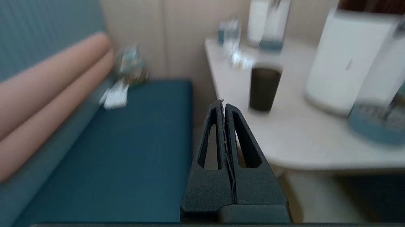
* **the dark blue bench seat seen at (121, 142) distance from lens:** 0.830 m
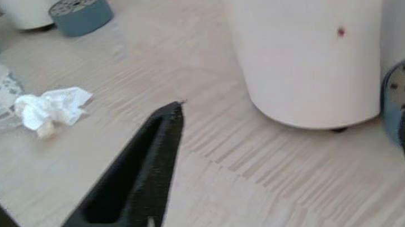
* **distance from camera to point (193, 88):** 0.586 m
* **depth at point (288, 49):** 0.367 m
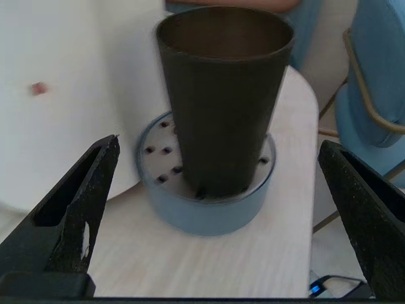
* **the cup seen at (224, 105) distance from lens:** 0.156 m
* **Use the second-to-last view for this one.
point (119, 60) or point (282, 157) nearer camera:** point (282, 157)
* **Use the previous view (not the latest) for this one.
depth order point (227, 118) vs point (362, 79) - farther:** point (227, 118)
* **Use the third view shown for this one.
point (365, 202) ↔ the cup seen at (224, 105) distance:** 0.087 m
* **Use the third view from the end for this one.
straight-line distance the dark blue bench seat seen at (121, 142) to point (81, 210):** 0.305 m
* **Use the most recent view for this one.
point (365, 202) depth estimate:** 0.096 m
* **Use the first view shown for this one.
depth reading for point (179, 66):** 1.450 m
